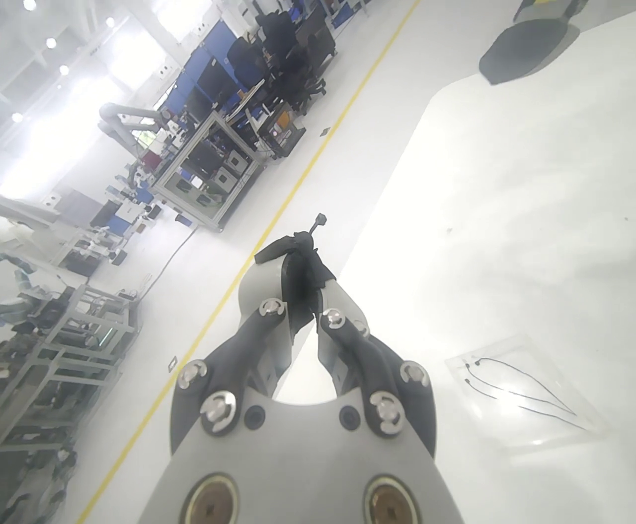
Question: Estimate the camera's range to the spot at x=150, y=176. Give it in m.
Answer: 2.851

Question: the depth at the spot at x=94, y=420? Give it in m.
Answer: 2.589

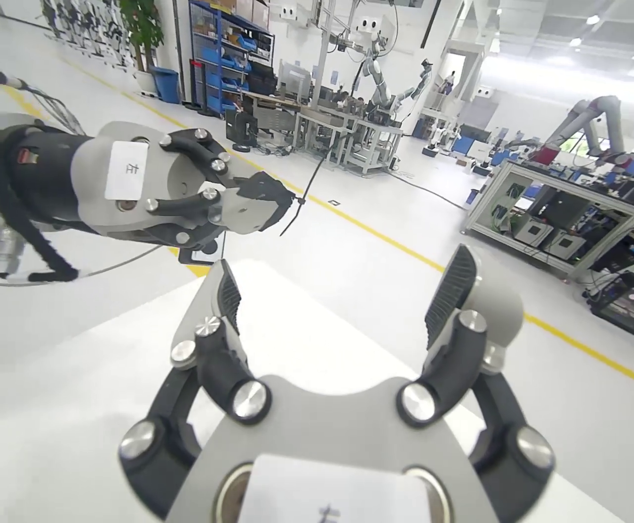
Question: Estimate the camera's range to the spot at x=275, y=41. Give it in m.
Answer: 4.430

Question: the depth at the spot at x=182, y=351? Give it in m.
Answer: 0.075

